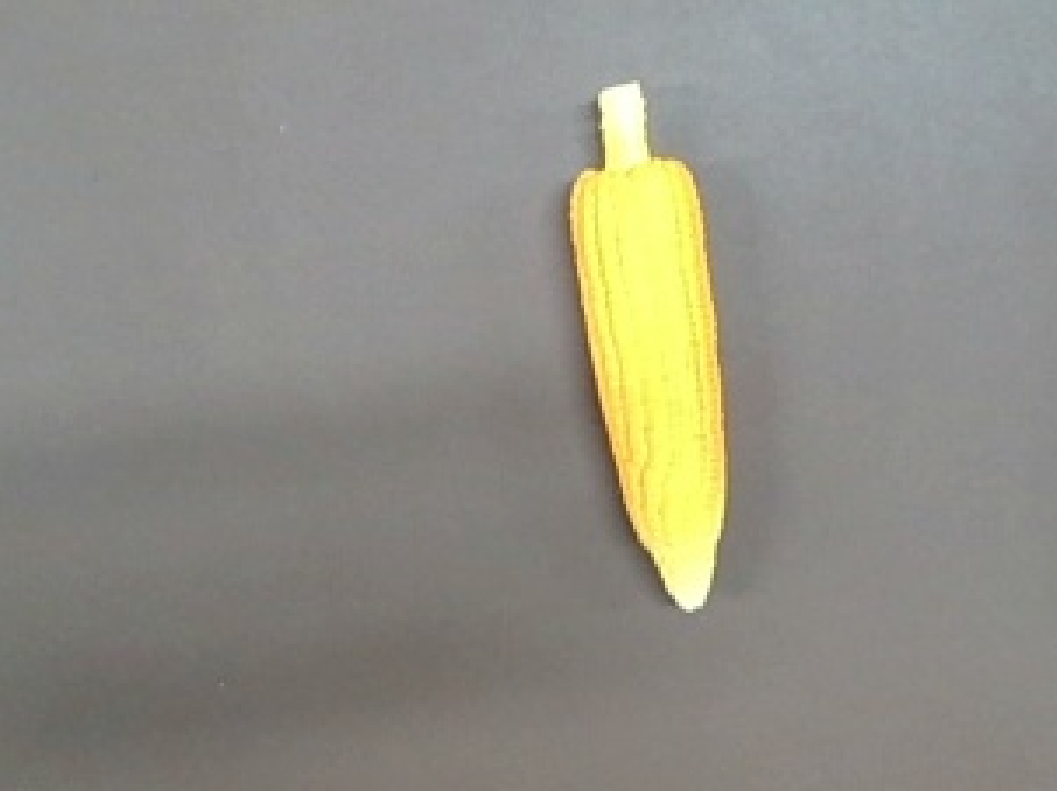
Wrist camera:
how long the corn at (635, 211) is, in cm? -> 20.8 centimeters
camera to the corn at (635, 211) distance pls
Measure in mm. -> 515 millimeters
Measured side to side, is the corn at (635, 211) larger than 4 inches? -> No
